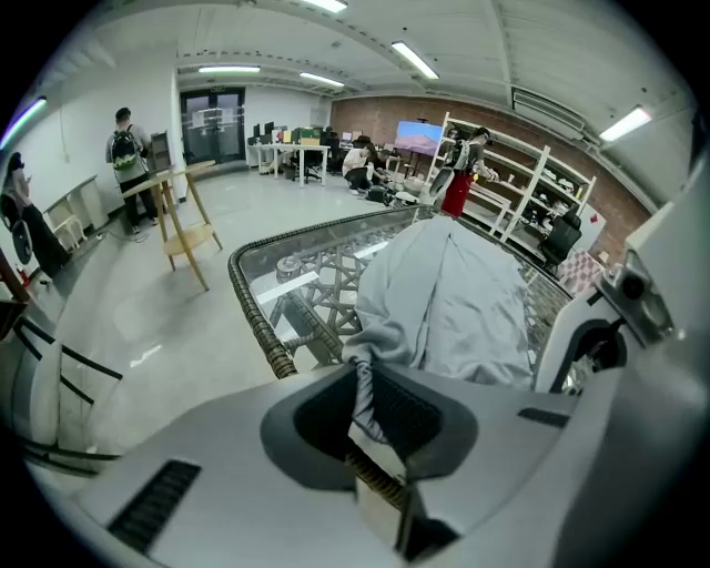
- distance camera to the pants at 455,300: 0.2 m
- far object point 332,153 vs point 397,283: point 332,153
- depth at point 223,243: 1.3 m
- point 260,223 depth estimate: 1.6 m
